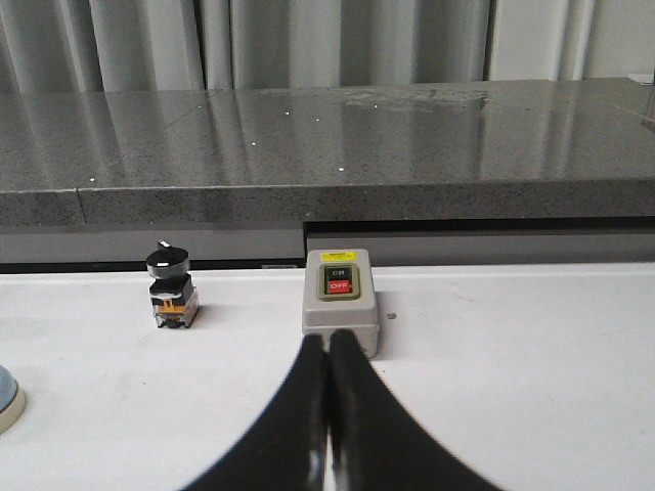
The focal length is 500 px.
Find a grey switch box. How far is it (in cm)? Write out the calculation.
Location: (340, 294)
Opposite edges: (303, 303), (376, 303)
Span in pixels = 376 - 303 = 73 px
Real span: about 5.6 cm
Depth = focal length * real span / span in pixels = 500 * 5.6 / 73 = 38.4 cm
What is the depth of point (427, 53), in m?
1.056
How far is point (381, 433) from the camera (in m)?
0.073
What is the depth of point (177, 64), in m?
1.043
